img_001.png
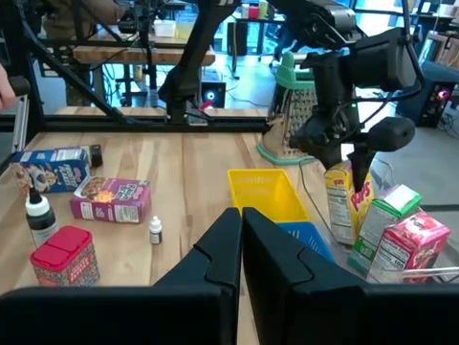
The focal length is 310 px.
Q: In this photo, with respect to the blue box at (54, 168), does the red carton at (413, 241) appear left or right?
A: right
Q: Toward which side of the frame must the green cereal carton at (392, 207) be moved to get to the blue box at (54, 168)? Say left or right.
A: left
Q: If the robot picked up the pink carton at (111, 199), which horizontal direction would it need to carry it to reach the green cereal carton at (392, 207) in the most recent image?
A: right
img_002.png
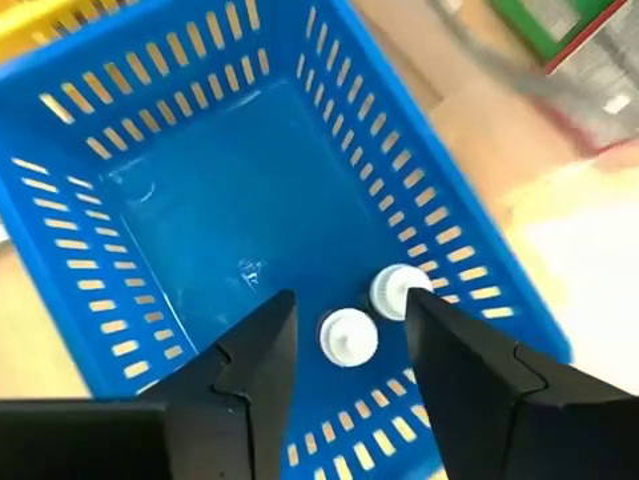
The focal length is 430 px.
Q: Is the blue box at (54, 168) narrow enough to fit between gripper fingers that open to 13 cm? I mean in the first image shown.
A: Yes
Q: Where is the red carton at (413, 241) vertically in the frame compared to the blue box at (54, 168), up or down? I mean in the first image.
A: down
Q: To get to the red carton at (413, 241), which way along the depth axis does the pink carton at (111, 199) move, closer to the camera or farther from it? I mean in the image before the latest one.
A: closer
